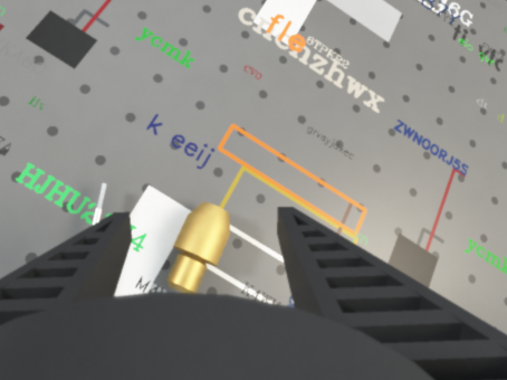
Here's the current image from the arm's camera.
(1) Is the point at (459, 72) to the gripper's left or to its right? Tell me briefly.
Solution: Compared with the jaws, the point at (459, 72) is off to the right.
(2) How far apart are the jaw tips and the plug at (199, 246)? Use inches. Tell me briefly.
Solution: The distance separating the plug at (199, 246) from the fingertips is 2.0 in.
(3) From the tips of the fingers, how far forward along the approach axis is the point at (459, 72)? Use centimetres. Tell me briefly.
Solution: Along the tool axis, the point at (459, 72) sits beyond the tool tip by 13.7 cm.
